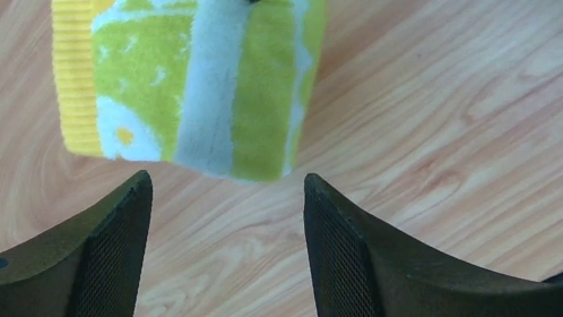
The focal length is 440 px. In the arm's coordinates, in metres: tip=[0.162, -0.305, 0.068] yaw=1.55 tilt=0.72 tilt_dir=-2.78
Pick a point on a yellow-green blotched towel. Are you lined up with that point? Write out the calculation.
Yellow-green blotched towel: at (175, 70)
Going straight down, the gripper lands at: (248, 167)
Offset right in the picture: about -0.034 m
Offset up in the picture: about 0.036 m
Picture right, in the arm's axes = (cos(yaw), sin(yaw)) = (cos(1.55), sin(1.55)) = (0.021, 1.000)
Picture up, in the arm's axes = (-sin(yaw), cos(yaw)) = (-1.000, 0.021)
Move = offset right * picture right + offset up * picture up = -0.034 * (0.021, 1.000) + 0.036 * (-1.000, 0.021) = (-0.037, -0.033) m
Goal = tip + move = (0.162, -0.305) + (-0.037, -0.033) = (0.125, -0.338) m
Distance to move = sqrt((-0.037)^2 + (-0.033)^2) = 0.050 m
Lined up (within 0.02 m)? 0.050 >= 0.02, so no
